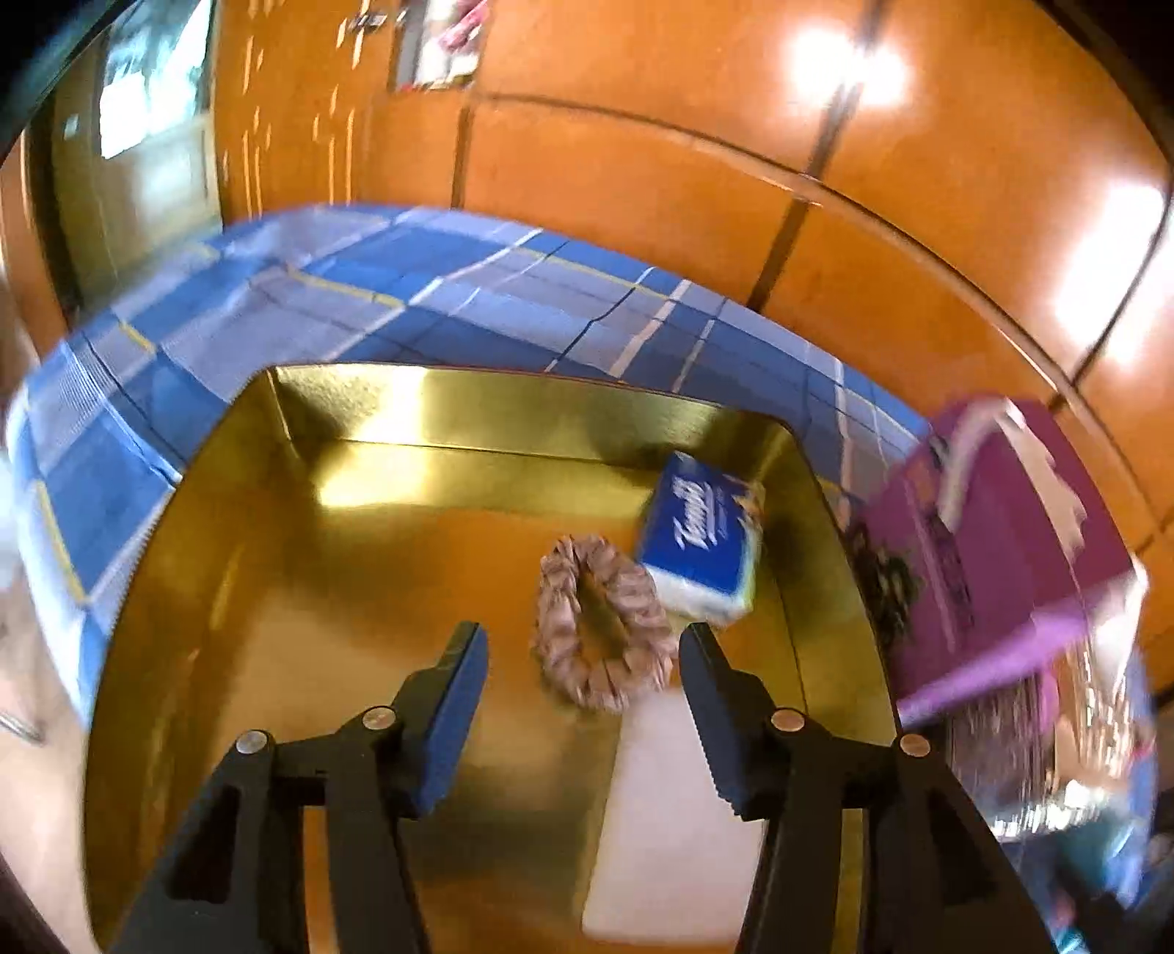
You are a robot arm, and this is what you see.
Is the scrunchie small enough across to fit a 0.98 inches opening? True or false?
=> false
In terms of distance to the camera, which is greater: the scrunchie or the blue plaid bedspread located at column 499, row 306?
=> the blue plaid bedspread
